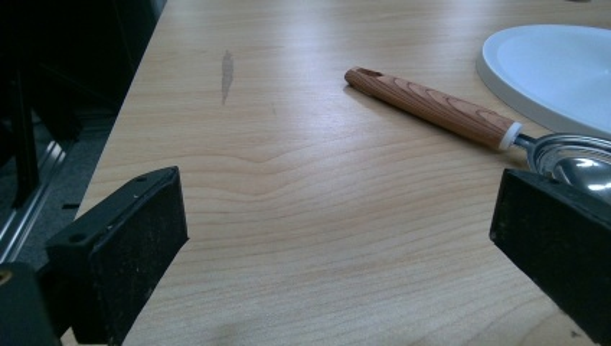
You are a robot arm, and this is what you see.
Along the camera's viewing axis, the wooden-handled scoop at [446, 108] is 7.6 inches out.
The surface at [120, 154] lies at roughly 7.2 inches from the camera.
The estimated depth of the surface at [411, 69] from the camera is 10.4 inches.
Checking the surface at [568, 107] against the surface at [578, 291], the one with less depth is the surface at [578, 291].
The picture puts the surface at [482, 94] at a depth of 9.4 inches.
